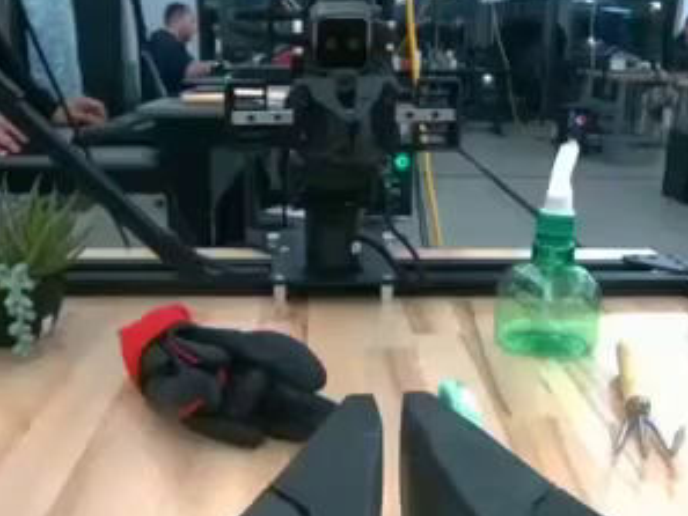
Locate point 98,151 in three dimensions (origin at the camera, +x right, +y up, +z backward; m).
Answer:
(-0.430, 0.185, -1.306)

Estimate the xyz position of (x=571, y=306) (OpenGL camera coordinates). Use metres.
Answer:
(0.181, -0.040, -0.604)

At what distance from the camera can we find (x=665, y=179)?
213.26 inches

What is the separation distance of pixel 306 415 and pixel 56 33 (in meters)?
5.440

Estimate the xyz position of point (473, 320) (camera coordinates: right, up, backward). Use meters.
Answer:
(0.121, -0.059, -0.706)

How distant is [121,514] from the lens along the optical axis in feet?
1.321

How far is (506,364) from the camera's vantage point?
60.7 cm

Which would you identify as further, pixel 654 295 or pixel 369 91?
pixel 654 295

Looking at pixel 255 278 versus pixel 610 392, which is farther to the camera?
pixel 255 278

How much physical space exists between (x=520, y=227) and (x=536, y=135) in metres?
1.733

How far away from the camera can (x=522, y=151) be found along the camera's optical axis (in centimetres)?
609.7

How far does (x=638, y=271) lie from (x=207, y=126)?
71.1 centimetres

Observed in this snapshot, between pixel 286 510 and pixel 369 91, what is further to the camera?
pixel 369 91

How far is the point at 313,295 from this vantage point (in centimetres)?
76.8

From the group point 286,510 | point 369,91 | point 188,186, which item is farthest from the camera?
point 188,186

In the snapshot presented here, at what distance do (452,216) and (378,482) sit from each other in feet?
15.716

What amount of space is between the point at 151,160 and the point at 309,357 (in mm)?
853

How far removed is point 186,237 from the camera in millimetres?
1282

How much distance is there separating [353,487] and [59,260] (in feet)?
1.993

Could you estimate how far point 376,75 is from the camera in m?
0.597

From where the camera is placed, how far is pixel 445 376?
586mm

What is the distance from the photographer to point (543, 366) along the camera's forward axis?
1.977 ft

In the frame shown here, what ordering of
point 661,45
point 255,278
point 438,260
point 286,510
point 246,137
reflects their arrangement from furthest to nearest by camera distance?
point 661,45, point 438,260, point 255,278, point 246,137, point 286,510
